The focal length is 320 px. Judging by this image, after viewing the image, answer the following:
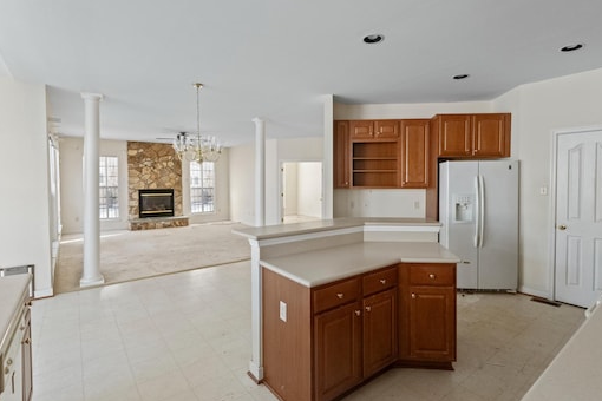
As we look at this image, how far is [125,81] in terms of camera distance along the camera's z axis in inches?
159

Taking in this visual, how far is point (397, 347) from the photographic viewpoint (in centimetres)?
237

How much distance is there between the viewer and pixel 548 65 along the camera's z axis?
309 centimetres

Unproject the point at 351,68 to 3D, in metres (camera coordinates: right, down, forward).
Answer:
(0.54, -1.38, 3.29)

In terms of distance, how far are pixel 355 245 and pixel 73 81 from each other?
391cm

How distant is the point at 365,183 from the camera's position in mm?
4472

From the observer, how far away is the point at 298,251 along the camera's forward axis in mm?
2594

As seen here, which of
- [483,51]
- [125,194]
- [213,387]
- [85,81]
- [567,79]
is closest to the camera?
[213,387]

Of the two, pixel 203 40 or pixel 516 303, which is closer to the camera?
pixel 203 40

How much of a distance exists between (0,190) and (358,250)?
4.29 metres

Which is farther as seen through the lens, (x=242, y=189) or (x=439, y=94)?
(x=242, y=189)

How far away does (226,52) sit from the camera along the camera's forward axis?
3.06m

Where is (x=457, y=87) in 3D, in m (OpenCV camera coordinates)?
(1.94, -1.39, 3.76)

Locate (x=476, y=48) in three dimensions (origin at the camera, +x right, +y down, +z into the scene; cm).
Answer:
(158, -136, 273)

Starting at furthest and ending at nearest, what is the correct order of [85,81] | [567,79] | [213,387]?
[85,81]
[567,79]
[213,387]

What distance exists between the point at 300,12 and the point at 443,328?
2.57m

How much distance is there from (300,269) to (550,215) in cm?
333

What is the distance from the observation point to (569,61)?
9.78ft

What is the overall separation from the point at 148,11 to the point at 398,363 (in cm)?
321

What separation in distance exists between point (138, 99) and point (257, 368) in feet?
13.9

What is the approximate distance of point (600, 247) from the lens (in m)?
3.21

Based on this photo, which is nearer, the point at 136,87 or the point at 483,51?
the point at 483,51

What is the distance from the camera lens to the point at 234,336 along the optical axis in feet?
10.1
